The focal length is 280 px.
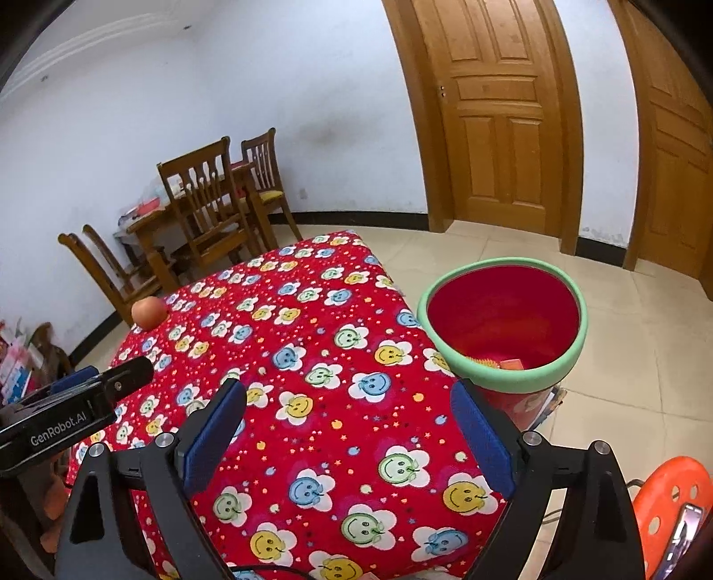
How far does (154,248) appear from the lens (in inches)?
42.92

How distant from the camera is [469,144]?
1.415 metres

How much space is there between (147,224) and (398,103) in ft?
5.026

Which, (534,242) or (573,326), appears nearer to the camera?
(573,326)

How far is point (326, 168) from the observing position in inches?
76.19

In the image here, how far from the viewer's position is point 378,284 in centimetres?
38.1

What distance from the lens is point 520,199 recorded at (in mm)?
1428

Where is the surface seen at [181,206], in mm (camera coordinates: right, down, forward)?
(-812, -476, 1079)

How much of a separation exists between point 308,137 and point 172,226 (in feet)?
4.165

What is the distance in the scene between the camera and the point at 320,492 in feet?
0.565

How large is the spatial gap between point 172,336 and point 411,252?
56.06 inches

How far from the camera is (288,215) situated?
6.404 feet

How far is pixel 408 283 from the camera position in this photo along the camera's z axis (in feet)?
4.490

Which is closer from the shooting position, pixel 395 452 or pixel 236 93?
pixel 395 452

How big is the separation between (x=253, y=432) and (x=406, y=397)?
0.145 metres

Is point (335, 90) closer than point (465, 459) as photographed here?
No

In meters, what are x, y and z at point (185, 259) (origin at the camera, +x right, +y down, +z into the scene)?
(-0.901, -0.250, 1.296)
